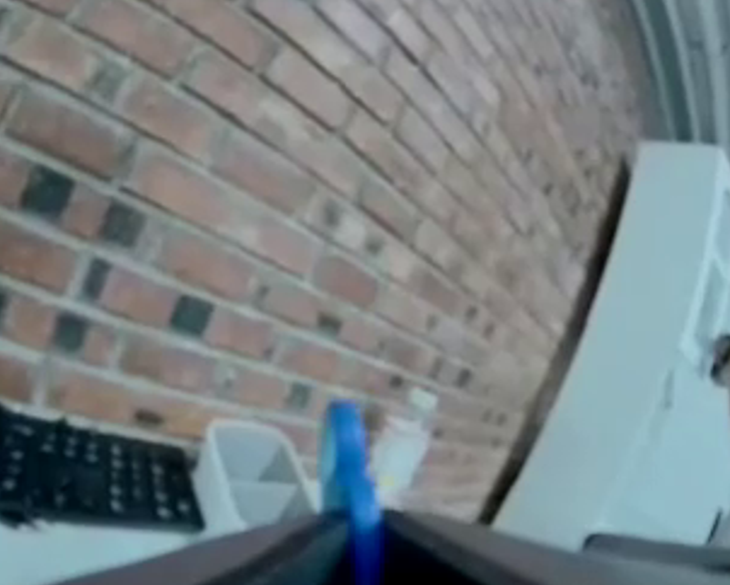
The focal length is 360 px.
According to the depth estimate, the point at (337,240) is 465 millimetres from the camera.
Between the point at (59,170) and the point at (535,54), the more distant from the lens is the point at (535,54).
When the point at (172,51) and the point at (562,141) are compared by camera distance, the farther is the point at (562,141).
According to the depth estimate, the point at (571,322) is 1015 millimetres from the camera.
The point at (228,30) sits 331 millimetres from the camera.
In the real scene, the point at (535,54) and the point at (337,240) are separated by 611 millimetres, point to point.
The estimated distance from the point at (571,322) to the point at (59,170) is 1186 millimetres.
